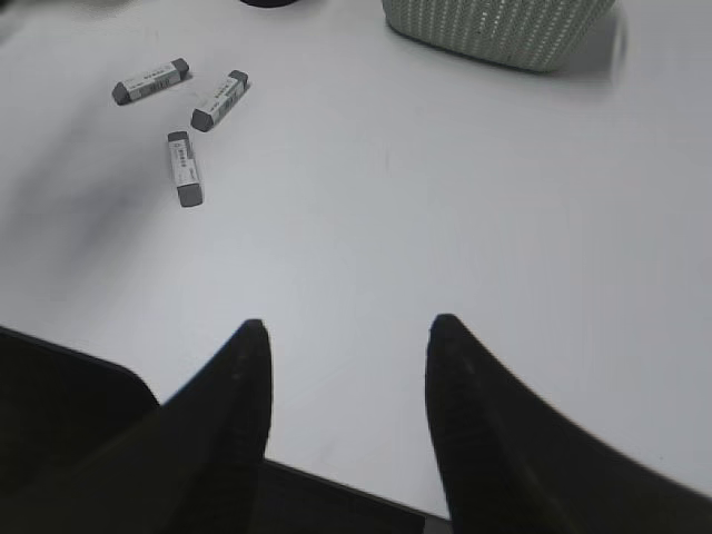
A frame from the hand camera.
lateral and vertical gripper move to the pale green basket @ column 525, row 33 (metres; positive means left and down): (-0.145, -0.047)
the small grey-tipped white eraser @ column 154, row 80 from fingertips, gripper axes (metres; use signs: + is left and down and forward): (0.147, -0.014, 0.346)
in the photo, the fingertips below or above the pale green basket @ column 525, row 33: below
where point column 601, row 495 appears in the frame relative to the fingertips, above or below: below
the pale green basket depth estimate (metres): 0.437
